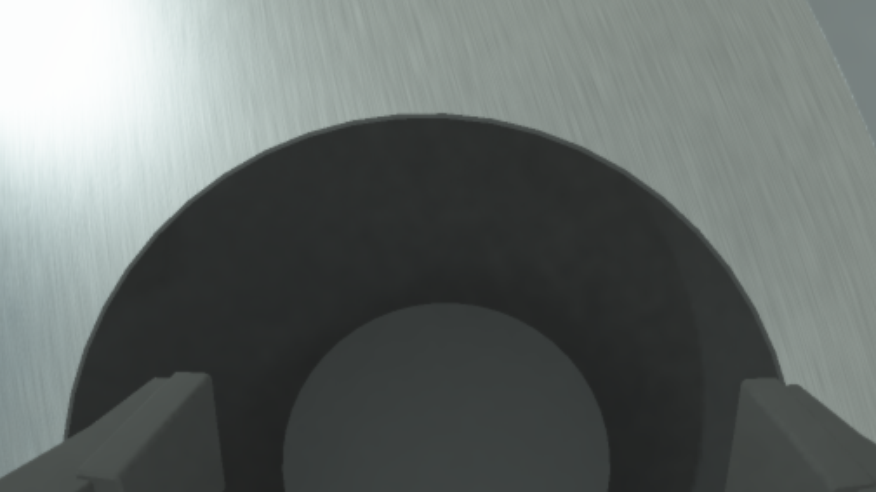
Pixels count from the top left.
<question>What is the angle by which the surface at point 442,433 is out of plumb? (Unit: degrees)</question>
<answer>90 degrees</answer>
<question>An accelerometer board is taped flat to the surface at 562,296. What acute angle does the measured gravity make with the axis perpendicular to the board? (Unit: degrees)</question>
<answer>79 degrees</answer>
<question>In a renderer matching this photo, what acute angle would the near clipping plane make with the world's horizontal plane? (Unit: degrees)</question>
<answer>15 degrees</answer>
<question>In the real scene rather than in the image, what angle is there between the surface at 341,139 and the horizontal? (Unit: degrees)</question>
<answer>87 degrees</answer>
